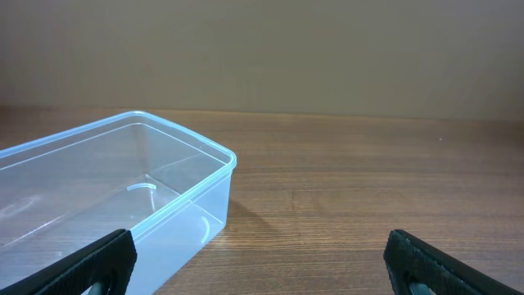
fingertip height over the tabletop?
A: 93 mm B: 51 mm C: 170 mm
C
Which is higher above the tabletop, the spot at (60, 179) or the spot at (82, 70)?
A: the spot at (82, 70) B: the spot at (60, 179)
A
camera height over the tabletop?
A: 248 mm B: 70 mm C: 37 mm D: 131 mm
A
